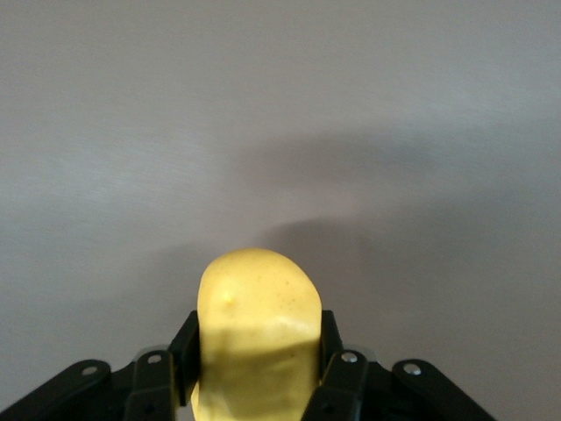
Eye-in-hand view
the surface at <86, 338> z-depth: 21.5 centimetres
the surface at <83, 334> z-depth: 21.5 centimetres
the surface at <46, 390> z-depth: 10.0 centimetres
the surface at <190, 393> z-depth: 13.4 centimetres
